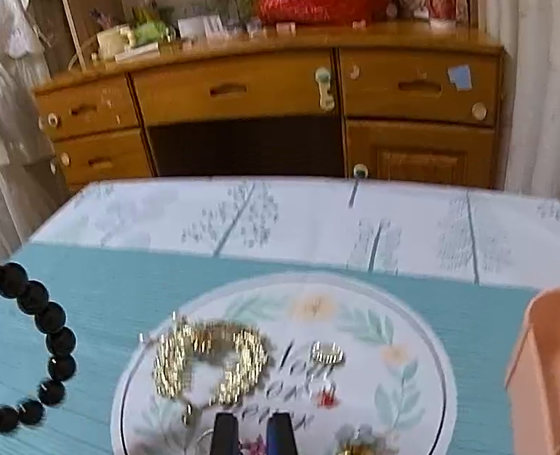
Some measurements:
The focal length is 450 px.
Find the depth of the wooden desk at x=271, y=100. 96.9cm
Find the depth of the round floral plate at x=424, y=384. 23.4cm
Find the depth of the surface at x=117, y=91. 104.4cm
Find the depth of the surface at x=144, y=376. 26.3cm
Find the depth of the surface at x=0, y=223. 126.8cm
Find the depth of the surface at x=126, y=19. 140.9cm
